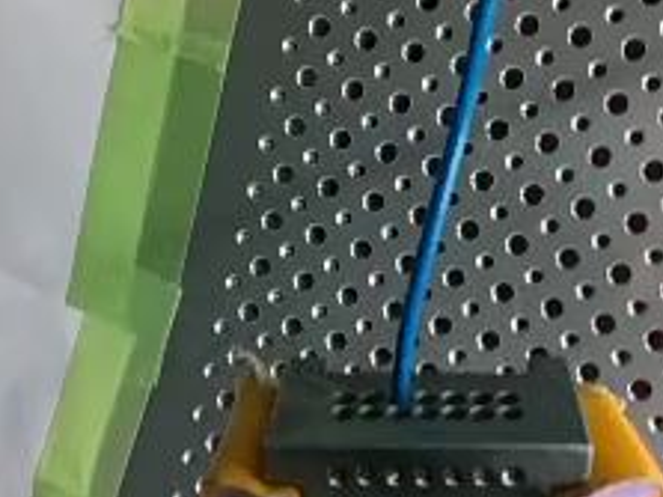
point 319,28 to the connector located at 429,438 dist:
27.8 cm
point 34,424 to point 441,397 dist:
34.3 cm
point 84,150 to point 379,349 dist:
15.4 cm
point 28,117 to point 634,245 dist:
26.3 cm
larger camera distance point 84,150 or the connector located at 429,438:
point 84,150
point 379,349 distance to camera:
36.2 cm
